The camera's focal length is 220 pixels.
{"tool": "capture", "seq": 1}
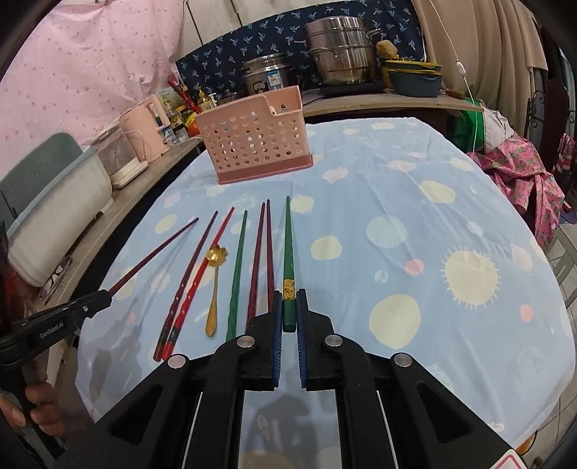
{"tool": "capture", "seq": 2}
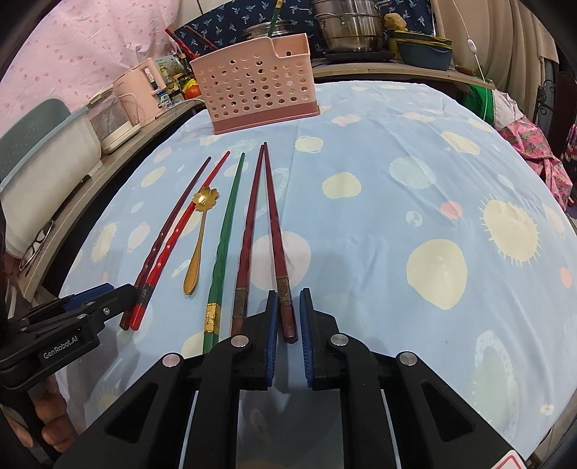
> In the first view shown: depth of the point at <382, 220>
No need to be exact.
10 inches
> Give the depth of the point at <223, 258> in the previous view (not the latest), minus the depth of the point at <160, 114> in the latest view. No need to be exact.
-14 inches
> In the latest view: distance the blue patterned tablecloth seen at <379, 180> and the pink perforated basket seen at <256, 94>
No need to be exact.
10 inches
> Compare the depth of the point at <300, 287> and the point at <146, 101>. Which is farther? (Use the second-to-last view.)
The point at <146, 101>
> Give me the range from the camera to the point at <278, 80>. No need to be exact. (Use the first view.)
32 inches
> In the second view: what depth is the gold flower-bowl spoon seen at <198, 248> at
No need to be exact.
7 inches
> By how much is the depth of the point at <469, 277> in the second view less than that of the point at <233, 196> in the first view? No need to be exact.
10 inches
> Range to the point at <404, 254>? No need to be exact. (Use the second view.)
5 inches
